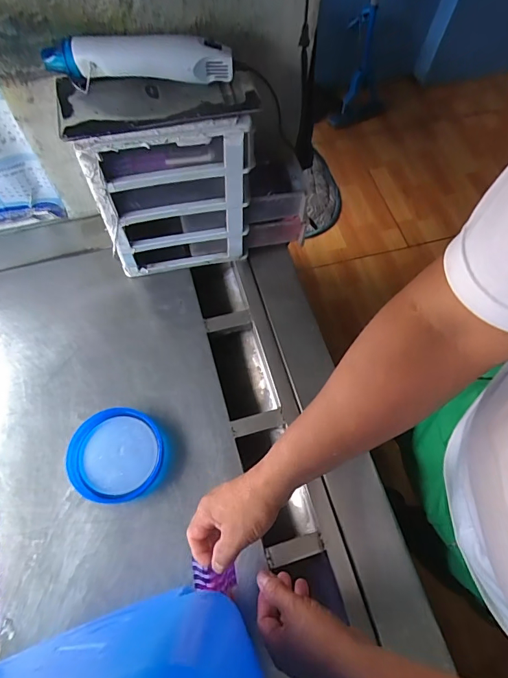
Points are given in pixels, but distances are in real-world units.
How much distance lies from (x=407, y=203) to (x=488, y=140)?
0.356 m

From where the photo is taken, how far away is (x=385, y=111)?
60.47 inches

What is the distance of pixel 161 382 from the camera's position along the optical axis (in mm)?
605

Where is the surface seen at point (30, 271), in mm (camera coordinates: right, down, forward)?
(-377, -114, 673)

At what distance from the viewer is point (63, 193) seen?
670mm

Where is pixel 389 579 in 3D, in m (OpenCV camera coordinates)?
(0.177, 0.313, 0.521)

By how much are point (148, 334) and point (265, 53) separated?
44.6cm

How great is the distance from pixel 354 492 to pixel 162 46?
0.611 meters

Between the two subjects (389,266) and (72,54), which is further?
(389,266)

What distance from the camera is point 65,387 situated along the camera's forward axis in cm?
59.2

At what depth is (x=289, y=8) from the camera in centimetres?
52.9

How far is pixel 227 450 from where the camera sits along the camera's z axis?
0.570 m

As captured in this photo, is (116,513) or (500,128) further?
(500,128)

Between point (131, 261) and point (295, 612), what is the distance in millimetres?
521

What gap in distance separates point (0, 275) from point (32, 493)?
1.192 ft

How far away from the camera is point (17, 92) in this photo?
1.687 feet

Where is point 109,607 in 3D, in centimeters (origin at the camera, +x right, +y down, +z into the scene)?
(-17.4, 32.5, 48.3)

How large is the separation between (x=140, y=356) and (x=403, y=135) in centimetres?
140.7

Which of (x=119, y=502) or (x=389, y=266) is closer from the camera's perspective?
(x=119, y=502)

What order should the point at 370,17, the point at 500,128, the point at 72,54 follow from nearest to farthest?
the point at 72,54 → the point at 370,17 → the point at 500,128

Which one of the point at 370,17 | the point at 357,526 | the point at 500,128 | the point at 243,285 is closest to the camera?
the point at 357,526

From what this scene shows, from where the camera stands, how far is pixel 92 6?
0.466 metres

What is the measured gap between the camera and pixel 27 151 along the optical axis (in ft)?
2.019
